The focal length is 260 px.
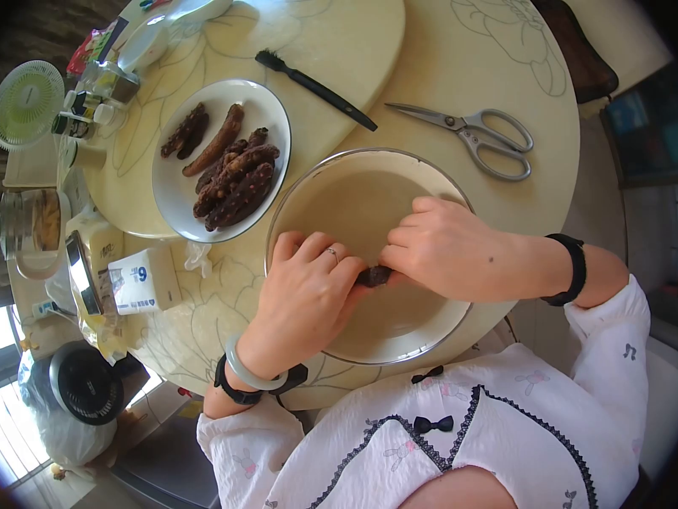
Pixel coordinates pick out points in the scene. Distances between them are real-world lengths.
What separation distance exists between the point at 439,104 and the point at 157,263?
1.455 feet

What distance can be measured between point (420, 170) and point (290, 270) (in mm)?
148

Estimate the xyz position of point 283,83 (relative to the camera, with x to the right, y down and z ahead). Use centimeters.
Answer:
(-6.3, -20.3, 25.6)

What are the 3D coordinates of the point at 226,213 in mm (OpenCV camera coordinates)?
(-111, -40, 237)

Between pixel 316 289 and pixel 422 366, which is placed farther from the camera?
pixel 422 366

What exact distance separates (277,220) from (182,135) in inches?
6.64

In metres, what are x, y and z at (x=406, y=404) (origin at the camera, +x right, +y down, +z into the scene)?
(0.074, 0.160, 0.239)

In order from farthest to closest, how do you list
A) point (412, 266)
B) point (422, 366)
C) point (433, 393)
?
point (422, 366) > point (433, 393) > point (412, 266)

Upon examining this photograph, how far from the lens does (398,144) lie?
0.962 feet

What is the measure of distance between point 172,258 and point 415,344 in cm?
36.0

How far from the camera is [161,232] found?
307 millimetres

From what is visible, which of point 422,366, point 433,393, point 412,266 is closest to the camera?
point 412,266

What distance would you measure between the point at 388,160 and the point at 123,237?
45.9cm

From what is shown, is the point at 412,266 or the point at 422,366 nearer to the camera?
the point at 412,266

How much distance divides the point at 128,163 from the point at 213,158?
0.678 feet

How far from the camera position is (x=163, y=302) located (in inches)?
12.09

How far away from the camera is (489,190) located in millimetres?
285

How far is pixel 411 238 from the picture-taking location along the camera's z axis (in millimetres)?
210

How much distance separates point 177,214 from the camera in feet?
0.844

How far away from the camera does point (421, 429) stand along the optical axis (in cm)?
20.5

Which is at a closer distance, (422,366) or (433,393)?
(433,393)

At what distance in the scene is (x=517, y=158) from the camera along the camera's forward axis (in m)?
0.263

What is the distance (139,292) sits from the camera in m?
0.296
